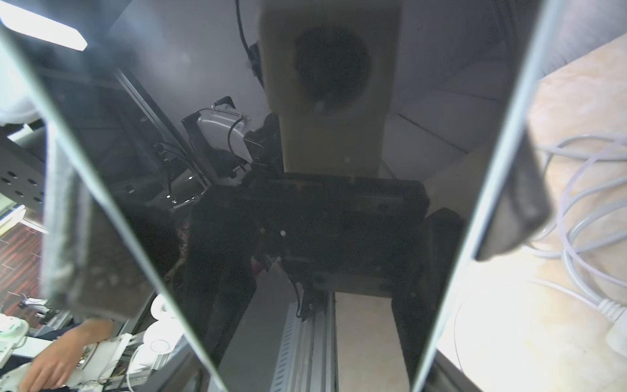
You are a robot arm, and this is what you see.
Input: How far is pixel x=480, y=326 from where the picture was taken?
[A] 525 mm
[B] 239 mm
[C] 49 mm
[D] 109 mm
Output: [B] 239 mm
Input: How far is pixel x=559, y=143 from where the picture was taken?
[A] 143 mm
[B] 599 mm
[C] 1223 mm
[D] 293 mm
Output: [D] 293 mm
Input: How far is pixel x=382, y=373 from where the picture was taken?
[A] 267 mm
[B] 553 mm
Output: [A] 267 mm
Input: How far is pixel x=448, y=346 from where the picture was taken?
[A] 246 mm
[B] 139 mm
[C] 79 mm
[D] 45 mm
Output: [A] 246 mm
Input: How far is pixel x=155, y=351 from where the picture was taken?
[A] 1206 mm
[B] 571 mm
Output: [B] 571 mm
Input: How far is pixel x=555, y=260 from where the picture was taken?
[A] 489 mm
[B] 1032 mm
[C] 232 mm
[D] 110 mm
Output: [C] 232 mm
